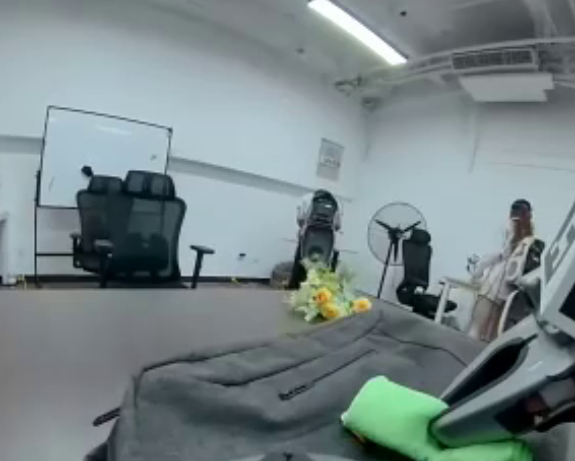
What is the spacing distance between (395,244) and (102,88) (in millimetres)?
3635

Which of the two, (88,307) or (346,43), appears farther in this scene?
(346,43)

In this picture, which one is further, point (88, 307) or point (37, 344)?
point (88, 307)

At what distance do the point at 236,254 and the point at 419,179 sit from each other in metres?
2.606

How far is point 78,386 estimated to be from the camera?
264 mm

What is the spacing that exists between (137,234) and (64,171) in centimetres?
134.9

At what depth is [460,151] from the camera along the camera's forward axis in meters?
3.658

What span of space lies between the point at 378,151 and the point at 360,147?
316mm

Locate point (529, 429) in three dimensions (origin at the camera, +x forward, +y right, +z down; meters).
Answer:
(0.135, 0.154, 0.114)

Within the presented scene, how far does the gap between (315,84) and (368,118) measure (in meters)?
1.099

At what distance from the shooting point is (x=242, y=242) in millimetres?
3935

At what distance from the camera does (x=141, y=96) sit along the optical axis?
302.5cm

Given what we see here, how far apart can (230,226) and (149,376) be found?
3.649m

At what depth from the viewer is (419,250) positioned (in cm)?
321.5

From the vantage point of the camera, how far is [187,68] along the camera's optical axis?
3.250 meters

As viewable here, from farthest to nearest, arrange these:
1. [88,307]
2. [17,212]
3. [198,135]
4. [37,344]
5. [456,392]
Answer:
[198,135] > [17,212] > [88,307] > [37,344] > [456,392]

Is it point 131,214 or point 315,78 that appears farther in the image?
point 315,78

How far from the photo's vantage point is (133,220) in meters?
1.825

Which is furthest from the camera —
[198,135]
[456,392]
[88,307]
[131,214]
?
[198,135]

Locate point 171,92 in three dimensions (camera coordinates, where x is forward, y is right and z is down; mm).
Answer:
(3191, -1208, -1519)

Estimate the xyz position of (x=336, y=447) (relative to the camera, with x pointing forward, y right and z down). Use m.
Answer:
(0.209, 0.042, 0.177)

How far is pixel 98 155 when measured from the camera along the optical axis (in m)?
2.624

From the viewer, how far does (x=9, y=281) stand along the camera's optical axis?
2423mm
